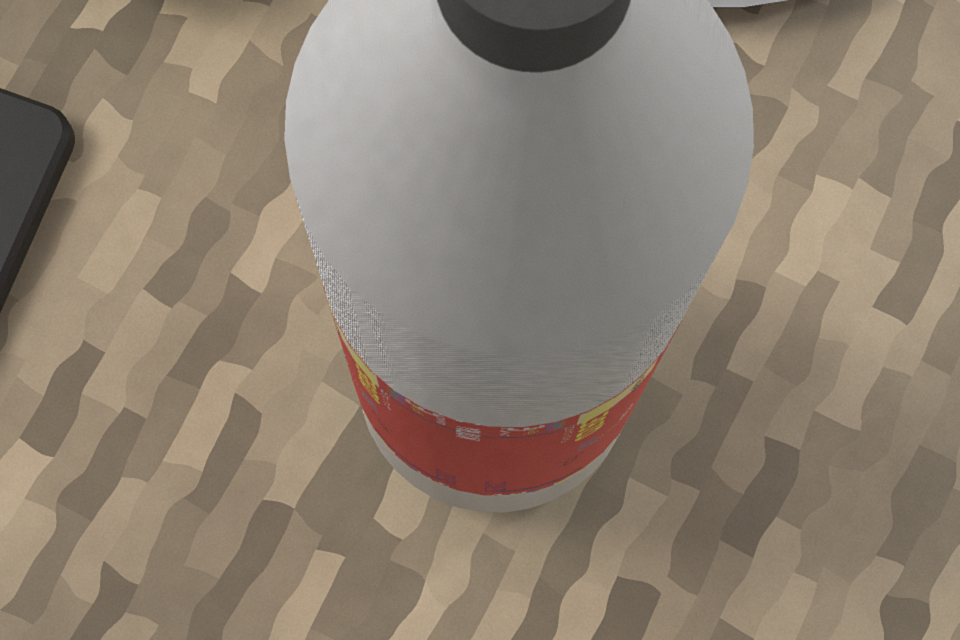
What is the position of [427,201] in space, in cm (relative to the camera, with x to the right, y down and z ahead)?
(-0.9, -2.0, 28.3)

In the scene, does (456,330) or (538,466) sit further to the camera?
(538,466)

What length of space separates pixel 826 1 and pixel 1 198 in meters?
0.282

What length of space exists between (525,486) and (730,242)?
125mm

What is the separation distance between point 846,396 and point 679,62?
0.281 m

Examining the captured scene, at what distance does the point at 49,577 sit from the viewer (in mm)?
525

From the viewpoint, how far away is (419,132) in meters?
0.274

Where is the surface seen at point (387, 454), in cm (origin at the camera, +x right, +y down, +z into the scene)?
(-2.8, 4.1, 51.7)

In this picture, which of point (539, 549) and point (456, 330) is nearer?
point (456, 330)

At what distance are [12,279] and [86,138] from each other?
54 millimetres

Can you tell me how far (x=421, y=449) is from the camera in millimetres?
445

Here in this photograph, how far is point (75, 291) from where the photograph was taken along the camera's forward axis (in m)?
0.546

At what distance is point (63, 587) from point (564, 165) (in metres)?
0.310

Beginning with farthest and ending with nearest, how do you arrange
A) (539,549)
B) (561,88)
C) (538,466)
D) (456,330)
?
(539,549) > (538,466) > (456,330) > (561,88)

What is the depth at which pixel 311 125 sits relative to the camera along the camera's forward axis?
303 millimetres

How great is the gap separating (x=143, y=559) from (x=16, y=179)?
129 millimetres

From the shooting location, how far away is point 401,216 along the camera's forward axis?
28.9 cm

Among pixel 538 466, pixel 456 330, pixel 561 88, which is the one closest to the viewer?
pixel 561 88

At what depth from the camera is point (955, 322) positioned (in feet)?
1.795

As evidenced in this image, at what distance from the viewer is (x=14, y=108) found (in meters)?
0.548

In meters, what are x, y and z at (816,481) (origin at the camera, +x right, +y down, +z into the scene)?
(0.107, 0.051, 0.535)

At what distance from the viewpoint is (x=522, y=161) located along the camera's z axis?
27.0 centimetres

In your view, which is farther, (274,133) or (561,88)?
(274,133)
